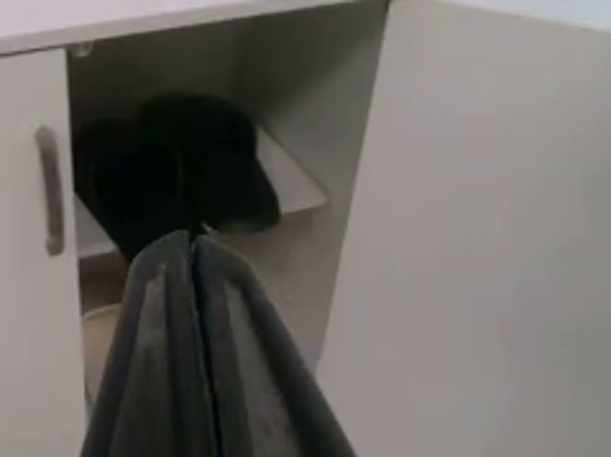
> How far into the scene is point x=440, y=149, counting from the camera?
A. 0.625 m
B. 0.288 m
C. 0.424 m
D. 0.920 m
A
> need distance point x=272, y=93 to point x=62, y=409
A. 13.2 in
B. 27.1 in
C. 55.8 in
A
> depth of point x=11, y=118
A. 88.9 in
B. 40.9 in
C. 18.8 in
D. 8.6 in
C
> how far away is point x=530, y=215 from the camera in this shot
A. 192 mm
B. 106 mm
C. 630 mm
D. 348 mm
C
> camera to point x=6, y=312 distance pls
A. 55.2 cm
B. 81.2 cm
A
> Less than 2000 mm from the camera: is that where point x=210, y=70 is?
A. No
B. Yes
B
